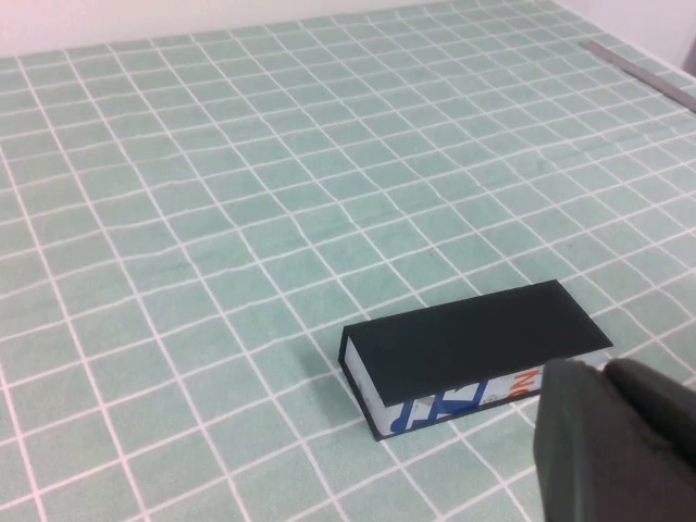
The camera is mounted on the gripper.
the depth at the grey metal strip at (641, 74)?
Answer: Approx. 0.718m
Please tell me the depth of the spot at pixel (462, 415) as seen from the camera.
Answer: Approx. 0.392m
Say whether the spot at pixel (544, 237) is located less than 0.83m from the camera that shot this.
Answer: Yes
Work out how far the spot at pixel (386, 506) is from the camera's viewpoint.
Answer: Approx. 0.351m
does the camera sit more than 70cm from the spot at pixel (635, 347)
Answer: No
